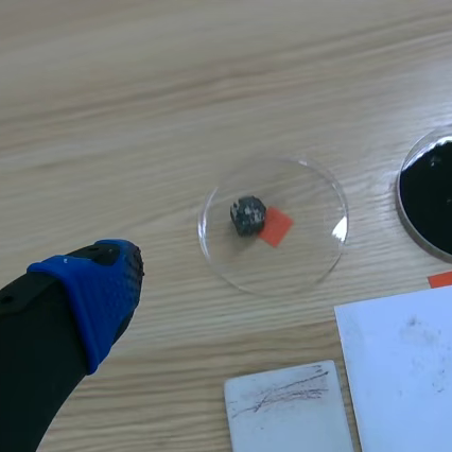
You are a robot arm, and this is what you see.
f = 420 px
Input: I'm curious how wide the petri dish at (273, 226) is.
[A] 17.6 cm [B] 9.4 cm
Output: B
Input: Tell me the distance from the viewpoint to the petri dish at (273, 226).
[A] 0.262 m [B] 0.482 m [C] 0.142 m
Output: A
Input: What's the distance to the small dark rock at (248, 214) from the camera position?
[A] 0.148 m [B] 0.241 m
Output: B
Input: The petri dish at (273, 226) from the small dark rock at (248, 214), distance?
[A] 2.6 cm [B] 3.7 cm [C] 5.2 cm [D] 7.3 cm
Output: A
